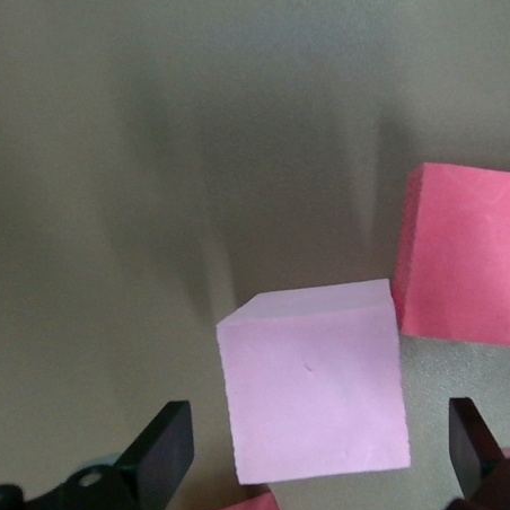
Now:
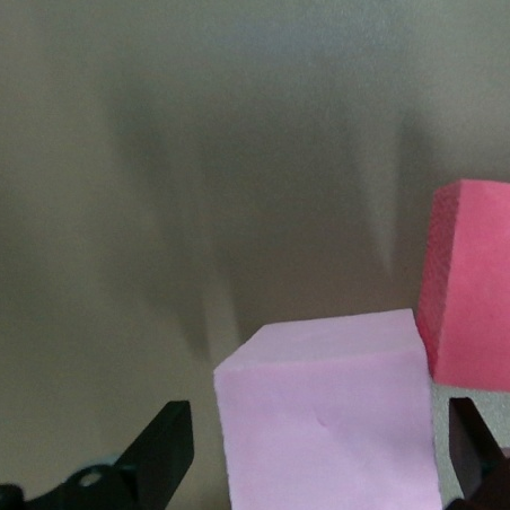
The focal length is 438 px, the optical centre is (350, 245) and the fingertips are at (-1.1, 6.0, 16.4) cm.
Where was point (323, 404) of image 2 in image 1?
[309, 352]
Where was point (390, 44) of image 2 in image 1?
[370, 43]
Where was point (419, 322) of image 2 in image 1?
[393, 288]
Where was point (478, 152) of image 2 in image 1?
[447, 140]
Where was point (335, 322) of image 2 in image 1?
[321, 289]
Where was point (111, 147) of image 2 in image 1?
[118, 134]
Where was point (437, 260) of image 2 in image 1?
[407, 232]
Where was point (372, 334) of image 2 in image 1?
[352, 297]
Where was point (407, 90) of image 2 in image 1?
[385, 85]
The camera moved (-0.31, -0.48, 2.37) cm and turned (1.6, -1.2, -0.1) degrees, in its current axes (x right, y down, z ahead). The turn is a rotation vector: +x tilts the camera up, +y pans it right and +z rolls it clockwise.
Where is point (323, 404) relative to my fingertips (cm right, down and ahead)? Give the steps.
Same point in image 1: (309, 352)
Lens distortion: small
Without the rotation = (309, 352) rotated by (-1.6, 1.2, 0.1) degrees = (318, 365)
Disparity in y = 365 − 404 = -39 px
Pixels from centre = 365 − 245 = 120 px
Depth = (focal length × move down − pixels from centre × move ahead) ÷ disparity = (438 × (-0.48) − 120 × 2.37) ÷ (-39) = (-210.24 − 284.4) ÷ (-39) = -494.64 ÷ (-39) = 12.7 cm
Right of the camera = (x − centre x) × depth ÷ focal length = (323 − 350) × 12.7 ÷ 438 = -0.8 cm
Down from the camera = (y − centre y) × depth ÷ focal length = (404 − 245) × 12.7 ÷ 438 = 4.6 cm
From the fingertips = (right, down, depth) − fingertips = (-0.8, 4.6, 12.7) − (-1.1, 6.0, 16.4) = (0.3, -1.4, -3.7) cm
Is that point where the fingertips would close? maybe
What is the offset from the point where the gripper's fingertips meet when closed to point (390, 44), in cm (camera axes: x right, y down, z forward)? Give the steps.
Same point in image 1: (370, 43)
Lens distortion: small
Without the rotation = (370, 43) rotated by (-1.6, 1.2, 0.1) degrees = (379, 57)
Disparity in y = 57 − 44 = 13 px
Pixels from centre = 57 − 245 = -188 px
Depth = (focal length × move down − pixels from centre × move ahead) ÷ disparity = (438 × (-0.48) − (-188) × 2.37) ÷ 13 = (-210.24 − (-445.56)) ÷ 13 = 235.32 ÷ 13 = 18.1 cm
Right of the camera = (x − centre x) × depth ÷ focal length = (390 − 350) × 18.1 ÷ 438 = 1.7 cm
Down from the camera = (y − centre y) × depth ÷ focal length = (44 − 245) × 18.1 ÷ 438 = -8.3 cm
From the fingertips = (right, down, depth) − fingertips = (1.7, -8.3, 18.1) − (-1.1, 6.0, 16.4) = (2.8, -14.3, 1.7) cm
Is that point where the fingertips would close? no
